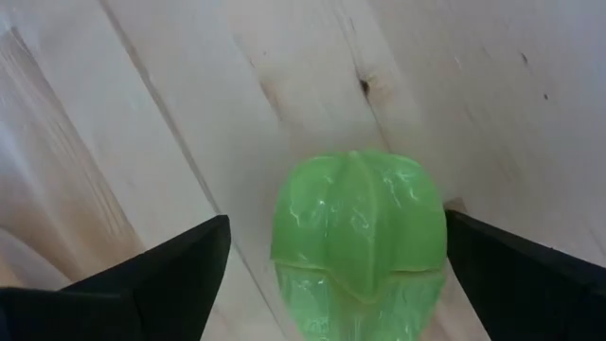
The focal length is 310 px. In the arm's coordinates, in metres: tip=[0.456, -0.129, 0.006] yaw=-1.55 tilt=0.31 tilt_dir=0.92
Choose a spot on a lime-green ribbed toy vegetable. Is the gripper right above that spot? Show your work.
Lime-green ribbed toy vegetable: pixel (359, 241)
Going straight down, the gripper lands at: (334, 227)
Gap right in the image ≈ 0.010 m
Gap up in the image ≈ 0.006 m, after correcting for the viewing angle (in raw pixels, the point is below the landing spot)
Image right, in the arm's axes = (cos(yaw), sin(yaw)) = (cos(-1.55), sin(-1.55)) = (0.021, -1.000)
Image up, in the arm's axes = (-sin(yaw), cos(yaw)) = (1.000, 0.021)
Move = gap right * image right + gap up * image up = 0.010 * (0.021, -1.000) + 0.006 * (1.000, 0.021) = (0.006, -0.010) m
New position = tip + move = (0.456, -0.129) + (0.006, -0.010) = (0.462, -0.139) m
Distance to move = sqrt(0.006^2 + (-0.010)^2) = 0.012 m
Lined up (within 0.02 m)? 0.012 < 0.02, so yes
